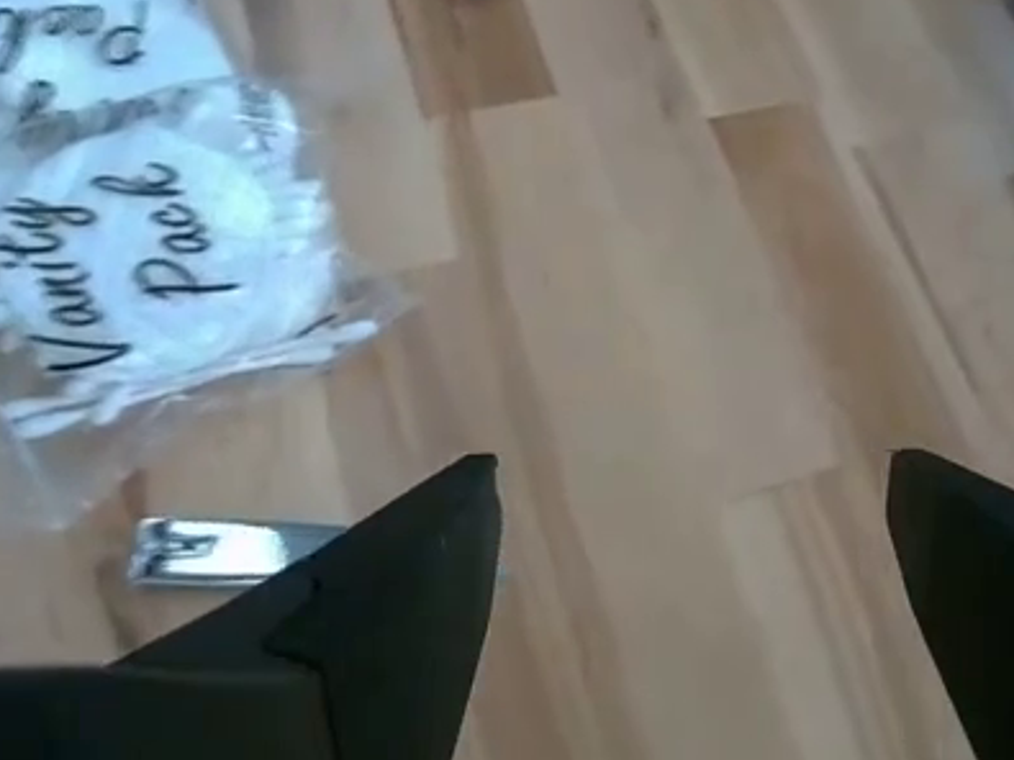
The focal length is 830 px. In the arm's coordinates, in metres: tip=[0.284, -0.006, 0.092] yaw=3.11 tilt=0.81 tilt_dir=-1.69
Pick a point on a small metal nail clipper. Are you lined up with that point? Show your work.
Small metal nail clipper: pixel (216, 550)
Going straight down, the gripper lands at: (632, 599)
Gap right in the image ≈ -0.095 m
Gap up in the image ≈ 0.006 m
Image right, in the arm's axes = (cos(yaw), sin(yaw)) = (cos(3.11), sin(3.11)) = (-1.000, 0.032)
Image up, in the arm's axes = (-sin(yaw), cos(yaw)) = (-0.032, -1.000)
Move = gap right * image right + gap up * image up = -0.095 * (-1.000, 0.032) + 0.006 * (-0.032, -1.000) = (0.095, -0.009) m
New position = tip + move = (0.284, -0.006) + (0.095, -0.009) = (0.379, -0.015) m
Distance to move = sqrt(0.095^2 + (-0.009)^2) = 0.095 m
Lined up (within 0.02 m)? 0.095 >= 0.02, so no
